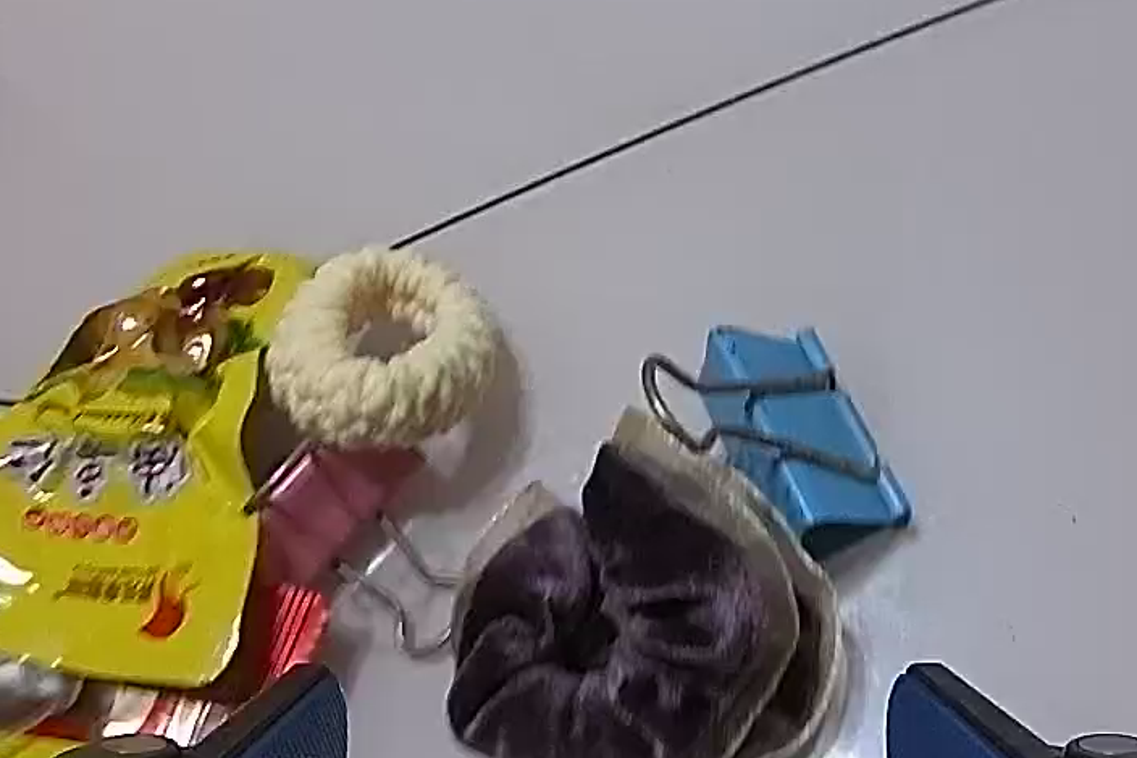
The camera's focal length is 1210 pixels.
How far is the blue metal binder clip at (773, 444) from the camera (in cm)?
21.1
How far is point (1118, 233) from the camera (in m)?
0.224
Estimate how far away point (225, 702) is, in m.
0.206
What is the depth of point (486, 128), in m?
0.276
